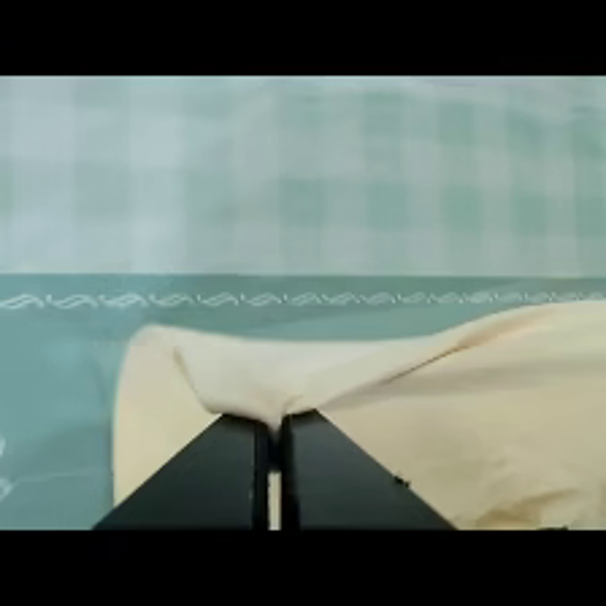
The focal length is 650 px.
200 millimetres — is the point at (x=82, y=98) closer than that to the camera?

no

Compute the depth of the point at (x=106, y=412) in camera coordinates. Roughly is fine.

~433 millimetres

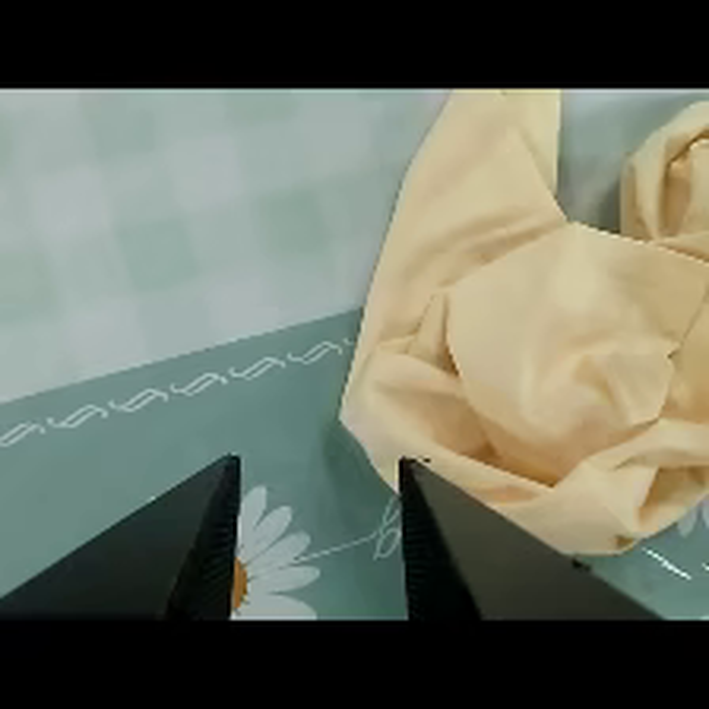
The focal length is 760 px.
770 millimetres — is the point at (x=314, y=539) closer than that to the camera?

yes

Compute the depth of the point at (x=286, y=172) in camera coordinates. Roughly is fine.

~437 millimetres

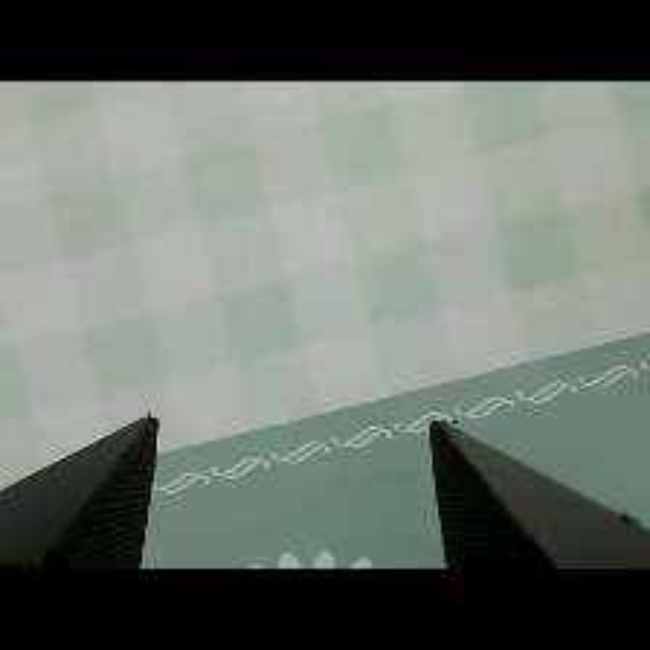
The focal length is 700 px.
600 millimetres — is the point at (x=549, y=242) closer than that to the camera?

yes

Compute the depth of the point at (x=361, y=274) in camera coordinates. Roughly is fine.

~380 millimetres

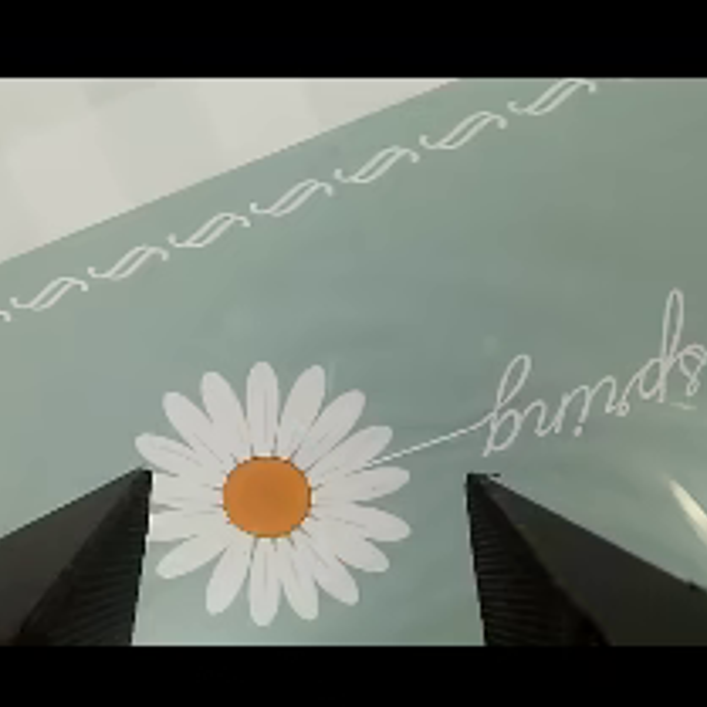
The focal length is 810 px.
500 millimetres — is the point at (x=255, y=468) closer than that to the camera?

yes

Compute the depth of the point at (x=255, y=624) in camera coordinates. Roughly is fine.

~356 millimetres

